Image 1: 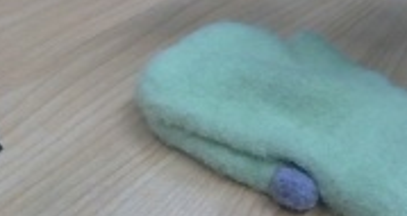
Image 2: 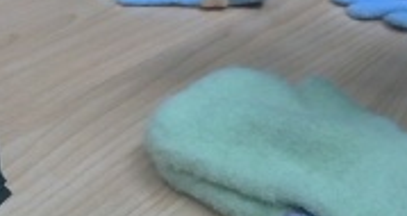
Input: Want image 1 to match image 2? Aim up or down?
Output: Up
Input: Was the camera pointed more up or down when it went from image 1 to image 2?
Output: Up
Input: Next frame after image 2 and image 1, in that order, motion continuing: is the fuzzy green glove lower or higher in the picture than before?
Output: Higher
